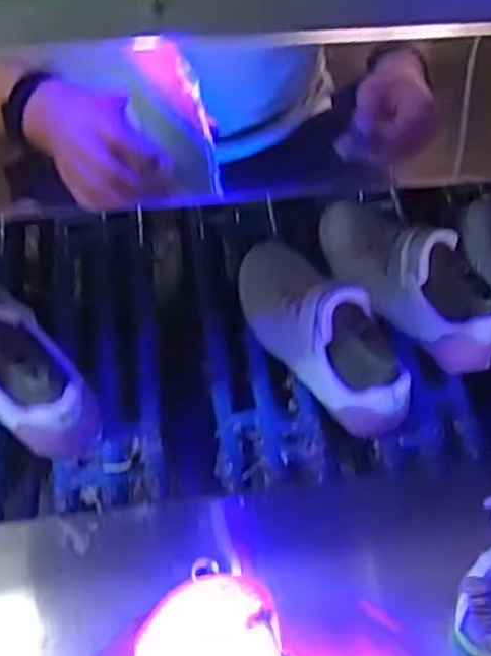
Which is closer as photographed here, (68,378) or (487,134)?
(68,378)

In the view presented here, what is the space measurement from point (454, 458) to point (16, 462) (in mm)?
386

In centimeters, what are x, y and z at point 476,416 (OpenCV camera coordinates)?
(21.6, 8.2, 65.6)

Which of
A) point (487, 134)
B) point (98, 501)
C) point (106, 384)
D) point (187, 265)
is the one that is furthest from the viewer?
point (487, 134)

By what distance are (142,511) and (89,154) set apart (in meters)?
0.285

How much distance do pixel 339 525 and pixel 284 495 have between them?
5.5cm

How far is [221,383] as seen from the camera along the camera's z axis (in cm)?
68.7

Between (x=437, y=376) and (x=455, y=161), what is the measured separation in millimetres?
474

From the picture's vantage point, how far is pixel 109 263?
2.612 feet

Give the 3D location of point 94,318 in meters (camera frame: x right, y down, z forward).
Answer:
(-0.149, -0.006, 0.751)

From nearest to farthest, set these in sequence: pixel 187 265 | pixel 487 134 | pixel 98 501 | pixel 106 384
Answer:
pixel 98 501 → pixel 106 384 → pixel 187 265 → pixel 487 134

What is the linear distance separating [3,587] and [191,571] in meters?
0.140

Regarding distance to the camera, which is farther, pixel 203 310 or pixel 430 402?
pixel 203 310

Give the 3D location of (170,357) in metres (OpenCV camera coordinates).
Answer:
(-0.072, 0.031, 0.714)

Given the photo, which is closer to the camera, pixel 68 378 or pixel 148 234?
pixel 68 378

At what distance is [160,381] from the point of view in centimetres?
69.5

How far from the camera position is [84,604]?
525 mm

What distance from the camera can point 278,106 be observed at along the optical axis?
87.5 cm

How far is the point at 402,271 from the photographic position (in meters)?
0.673

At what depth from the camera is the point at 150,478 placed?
0.623 m

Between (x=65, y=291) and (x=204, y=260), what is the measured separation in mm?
146

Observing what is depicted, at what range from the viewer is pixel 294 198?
84.7 centimetres

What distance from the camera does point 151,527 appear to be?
0.553 m
